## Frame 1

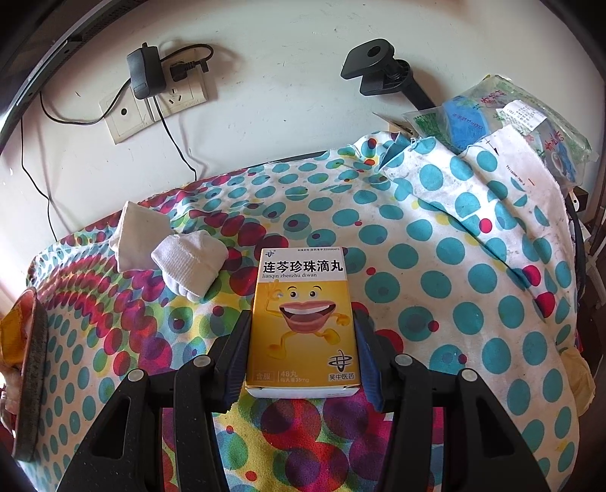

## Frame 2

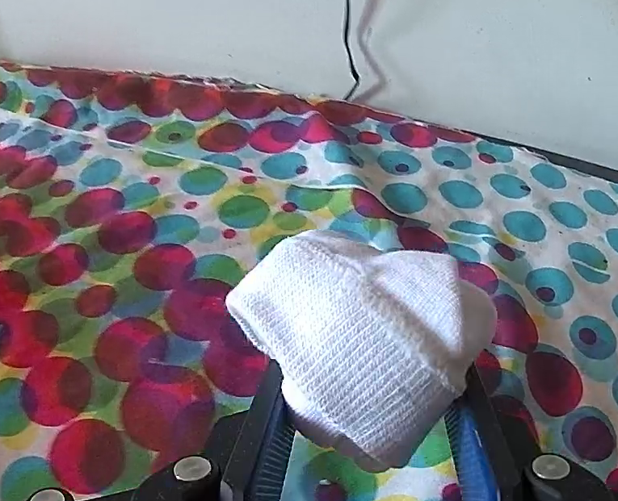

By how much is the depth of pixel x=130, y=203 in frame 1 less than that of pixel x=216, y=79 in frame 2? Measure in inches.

6.8 in

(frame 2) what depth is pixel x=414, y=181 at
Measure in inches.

about 10.4 in

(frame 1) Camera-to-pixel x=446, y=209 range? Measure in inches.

about 6.8 in

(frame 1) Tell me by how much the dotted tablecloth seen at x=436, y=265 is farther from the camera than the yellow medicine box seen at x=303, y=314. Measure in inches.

about 1.8 in

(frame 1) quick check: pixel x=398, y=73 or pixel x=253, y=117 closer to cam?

pixel x=398, y=73

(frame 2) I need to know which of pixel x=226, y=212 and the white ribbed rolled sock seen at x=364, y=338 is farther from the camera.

pixel x=226, y=212

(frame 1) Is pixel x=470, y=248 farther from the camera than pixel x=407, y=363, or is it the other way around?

pixel x=470, y=248

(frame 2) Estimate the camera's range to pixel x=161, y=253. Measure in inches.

about 8.6 in

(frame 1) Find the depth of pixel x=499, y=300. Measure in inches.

about 4.7 in

